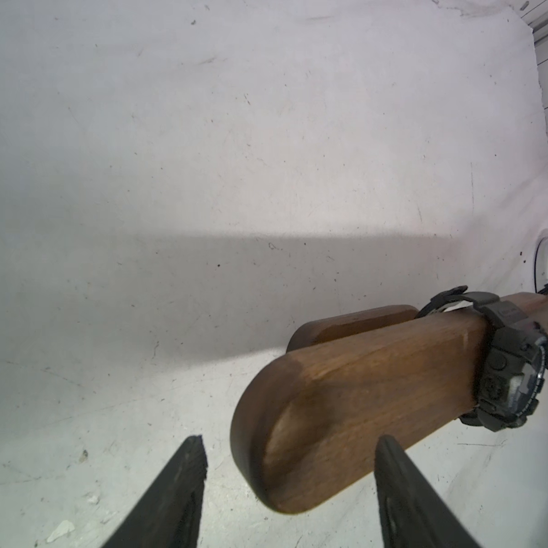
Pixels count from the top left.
tool-frame move to the brown wooden stand near (x=382, y=377):
right 3.8 centimeters, up 0.2 centimeters, forward 2.7 centimeters
the black watch near (x=510, y=379) left-right offset from the jaws:
right 11.1 centimeters
forward reach from fingertips to the black watch near (x=510, y=379):
5.1 centimeters
